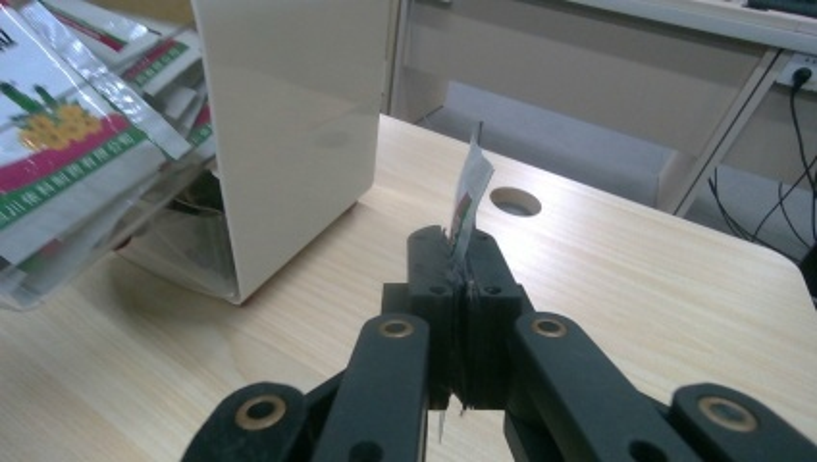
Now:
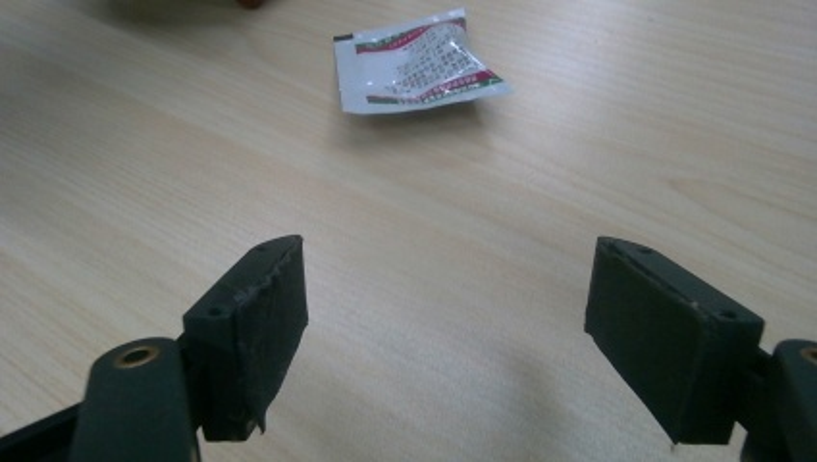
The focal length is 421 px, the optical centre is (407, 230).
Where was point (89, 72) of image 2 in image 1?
[70, 377]
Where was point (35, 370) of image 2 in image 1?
out of view
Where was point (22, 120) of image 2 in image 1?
out of view
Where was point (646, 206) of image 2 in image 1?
out of view
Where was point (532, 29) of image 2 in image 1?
hidden
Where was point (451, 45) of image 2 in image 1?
hidden
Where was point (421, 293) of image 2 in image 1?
out of view
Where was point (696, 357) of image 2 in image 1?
on the gripper
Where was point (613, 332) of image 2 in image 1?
on the gripper
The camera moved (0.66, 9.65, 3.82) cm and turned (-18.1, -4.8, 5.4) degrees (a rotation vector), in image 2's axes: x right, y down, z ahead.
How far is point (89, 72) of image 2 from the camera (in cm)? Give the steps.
In image 1: (70, 377)
Lens distortion: small
With the camera's turn undone = (70, 377) rotated by (18.1, 4.8, -5.4) degrees = (150, 260)
Shift in y = 260 - 72 = 188 px
Pixels from centre = 260 - 230 = 30 px
Depth = (focal length * move down - pixels from centre * move ahead) / shift = (421 * 9.65 - 30 * 3.82) / 188 = (4062.65 - 114.6) / 188 = 3948.05 / 188 = 21.0 cm
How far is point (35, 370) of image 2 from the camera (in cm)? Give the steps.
In image 1: out of view, so can't triangulate
Depth by eye ≈ 12.5 cm
